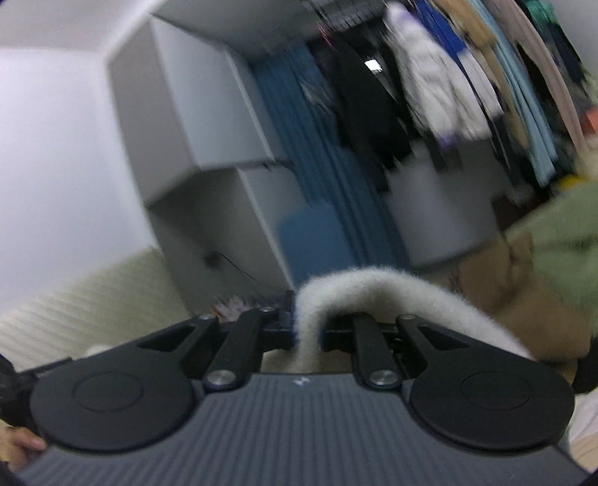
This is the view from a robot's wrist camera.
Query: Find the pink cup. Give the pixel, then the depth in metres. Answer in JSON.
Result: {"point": null, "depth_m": null}
Query: The grey wardrobe or the spot at (368, 334), farther from camera? Answer in JSON.
Result: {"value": "grey wardrobe"}
Query: Tell me: the spot at (304, 156) or the spot at (199, 35), which is nearer the camera? Answer in JSON.
Result: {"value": "spot at (199, 35)"}
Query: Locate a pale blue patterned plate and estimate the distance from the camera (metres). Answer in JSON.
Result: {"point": null, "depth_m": null}
